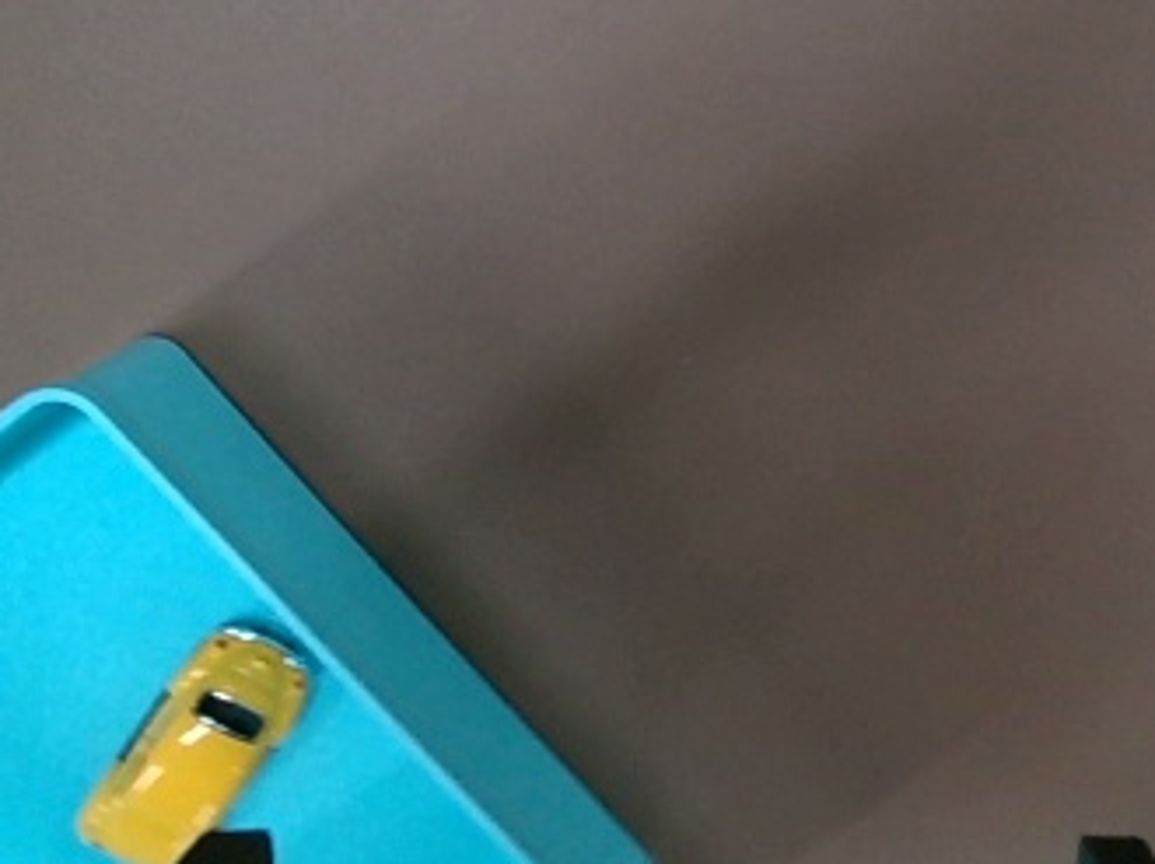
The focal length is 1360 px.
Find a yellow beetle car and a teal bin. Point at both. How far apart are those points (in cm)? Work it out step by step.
Yellow beetle car: at (190, 746), depth ≈ 49.2 cm
Teal bin: at (495, 806), depth ≈ 45.5 cm
Difference across the image ≈ 11.9 cm
Depth difference = 49.2 − 45.5 = 3.7 cm
Distance = √(difference across the image² + depth difference²) = √(11.9² + 3.7²) = 12.5 cm
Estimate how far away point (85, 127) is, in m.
0.46
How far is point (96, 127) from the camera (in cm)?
46.2
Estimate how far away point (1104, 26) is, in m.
0.50
